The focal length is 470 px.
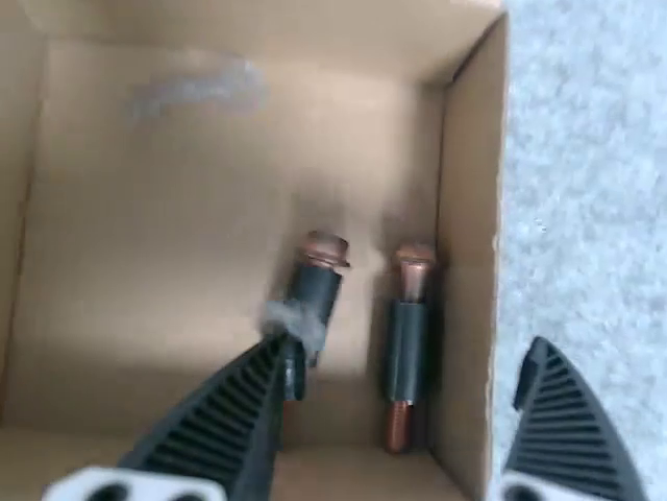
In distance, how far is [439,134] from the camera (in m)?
0.189

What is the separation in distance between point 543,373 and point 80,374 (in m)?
0.154

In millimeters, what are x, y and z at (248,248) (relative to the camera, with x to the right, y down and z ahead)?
(-37, -1, 179)

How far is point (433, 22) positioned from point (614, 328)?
13.9 centimetres

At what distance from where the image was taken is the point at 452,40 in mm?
163

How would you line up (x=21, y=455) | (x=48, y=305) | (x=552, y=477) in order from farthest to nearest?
(x=48, y=305)
(x=21, y=455)
(x=552, y=477)

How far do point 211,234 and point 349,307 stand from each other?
0.060 metres

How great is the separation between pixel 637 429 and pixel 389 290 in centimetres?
11.6

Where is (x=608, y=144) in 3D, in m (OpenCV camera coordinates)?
(0.110, -0.045, 0.199)

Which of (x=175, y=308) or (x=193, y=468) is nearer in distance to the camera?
(x=193, y=468)

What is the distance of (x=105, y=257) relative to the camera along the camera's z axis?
0.569 ft

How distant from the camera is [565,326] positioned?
0.191 m

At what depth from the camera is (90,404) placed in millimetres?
168

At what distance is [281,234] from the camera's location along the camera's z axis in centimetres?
18.1

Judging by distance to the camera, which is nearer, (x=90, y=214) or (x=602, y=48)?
(x=90, y=214)

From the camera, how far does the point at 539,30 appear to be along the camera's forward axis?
200 millimetres

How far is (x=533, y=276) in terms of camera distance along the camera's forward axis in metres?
0.191

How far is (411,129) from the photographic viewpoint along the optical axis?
0.189 m

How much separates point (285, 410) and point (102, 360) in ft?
0.224

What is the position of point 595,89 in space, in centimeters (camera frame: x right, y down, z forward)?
(10.6, -6.9, 20.1)

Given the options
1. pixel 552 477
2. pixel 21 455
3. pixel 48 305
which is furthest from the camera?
pixel 48 305

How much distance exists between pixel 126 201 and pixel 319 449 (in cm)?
11.5
